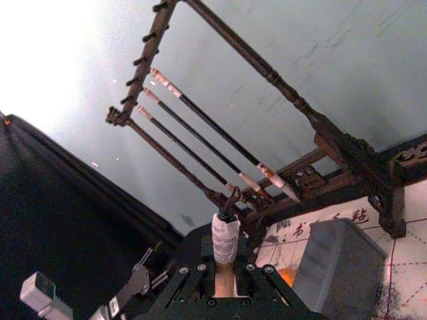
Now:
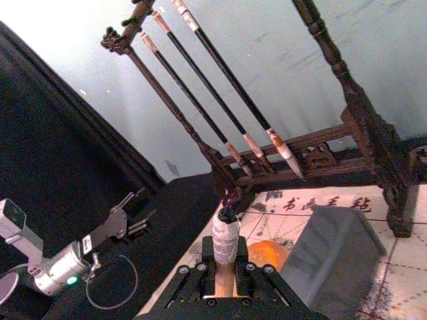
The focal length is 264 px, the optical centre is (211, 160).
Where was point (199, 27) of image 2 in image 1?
[182, 94]
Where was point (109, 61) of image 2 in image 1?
[114, 133]
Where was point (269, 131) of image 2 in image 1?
[259, 166]
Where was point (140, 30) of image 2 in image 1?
[136, 104]
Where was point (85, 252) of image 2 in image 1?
[113, 315]
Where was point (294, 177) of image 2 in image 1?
[294, 203]
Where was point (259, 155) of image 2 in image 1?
[258, 189]
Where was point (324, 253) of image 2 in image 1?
[325, 264]
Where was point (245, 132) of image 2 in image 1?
[240, 171]
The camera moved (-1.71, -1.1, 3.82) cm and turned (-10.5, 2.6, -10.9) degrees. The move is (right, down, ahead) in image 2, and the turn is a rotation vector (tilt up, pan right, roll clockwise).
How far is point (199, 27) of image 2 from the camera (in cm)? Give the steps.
In image 1: (182, 94)
Lens distortion: small
Without the rotation = (182, 94) rotated by (10.5, -2.6, 10.9) degrees = (186, 33)
Parallax in x = 186 − 199 = -13 px
Pixels from centre = 186 − 211 = -25 px
Depth = (focal length × move right − pixels from centre × move ahead) ÷ parallax = (264 × (-1.71) − (-25) × 3.82) ÷ (-13) = (-451.44 − (-95.5)) ÷ (-13) = -355.94 ÷ (-13) = 27.4 cm
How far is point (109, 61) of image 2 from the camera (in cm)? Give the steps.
In image 1: (114, 133)
Lens distortion: small
Without the rotation = (114, 133) rotated by (10.5, -2.6, 10.9) degrees = (108, 61)
Parallax in x = 108 − 109 = -1 px, too small to triangulate
Estimated depth ≈ 68.2 cm
